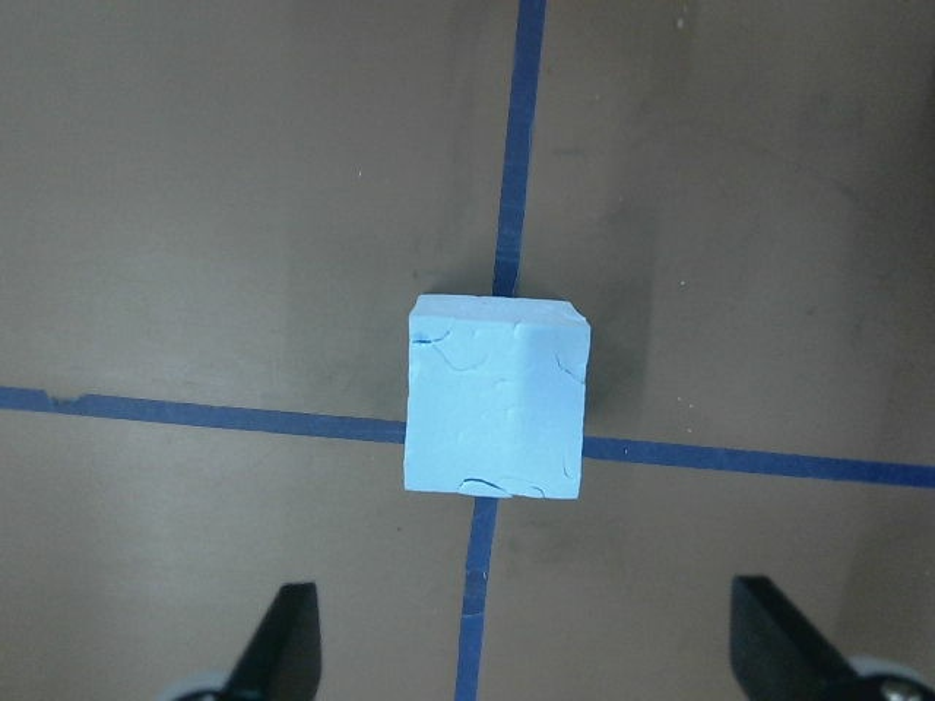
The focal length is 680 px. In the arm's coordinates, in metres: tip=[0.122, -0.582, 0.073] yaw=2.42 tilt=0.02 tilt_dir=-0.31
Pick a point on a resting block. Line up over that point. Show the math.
Resting block: pixel (498, 364)
Where the gripper would land: (508, 488)
Offset right in the image ≈ -0.003 m
Offset up in the image ≈ 0.044 m
Image right, in the arm's axes = (cos(yaw), sin(yaw)) = (cos(2.42), sin(2.42)) = (-0.751, 0.661)
Image up, in the arm's axes = (-sin(yaw), cos(yaw)) = (-0.661, -0.751)
Move = offset right × image right + offset up × image up = -0.003 × (-0.751, 0.661) + 0.044 × (-0.661, -0.751) = (-0.027, -0.035) m
New position = tip + move = (0.122, -0.582) + (-0.027, -0.035) = (0.095, -0.617) m
Length of the move = √((-0.027)² + (-0.035)²) = 0.044 m
Lined up before the move (within 0.02 m)? 0.044 ≥ 0.02, so no
